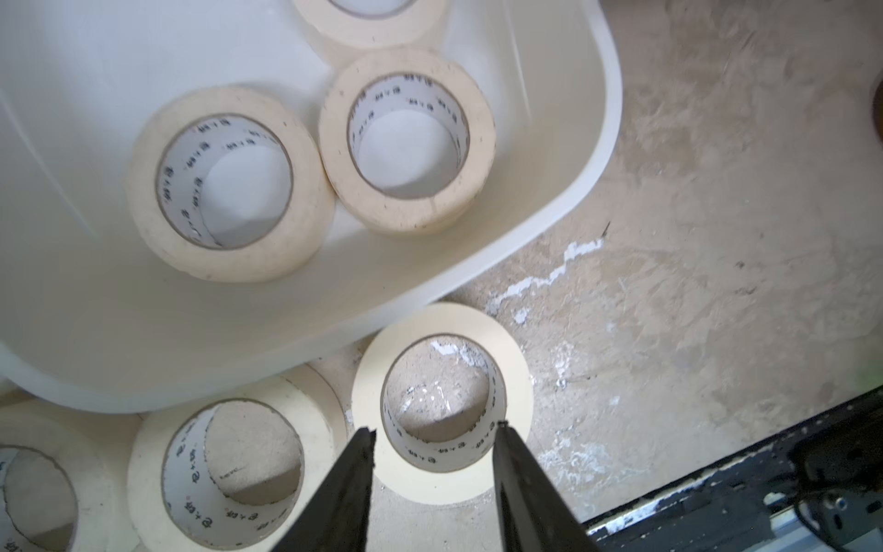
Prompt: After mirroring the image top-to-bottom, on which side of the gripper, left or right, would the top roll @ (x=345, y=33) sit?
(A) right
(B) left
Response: B

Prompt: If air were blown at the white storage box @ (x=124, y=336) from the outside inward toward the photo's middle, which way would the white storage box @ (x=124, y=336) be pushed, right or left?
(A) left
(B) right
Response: B

